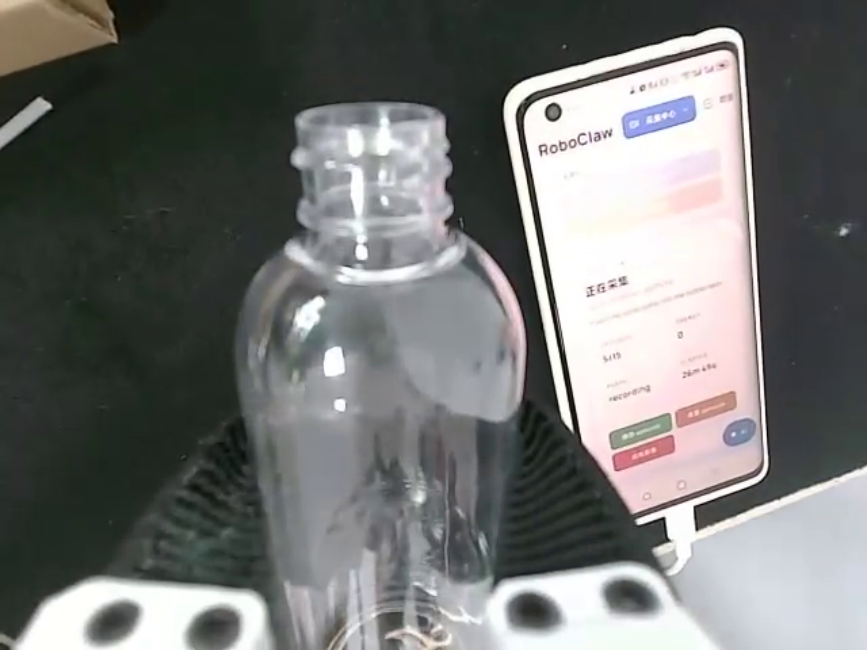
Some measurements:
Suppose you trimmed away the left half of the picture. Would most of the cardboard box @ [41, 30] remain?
No
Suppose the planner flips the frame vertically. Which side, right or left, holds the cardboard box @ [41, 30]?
Left
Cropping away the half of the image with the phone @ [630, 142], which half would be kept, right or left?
Left
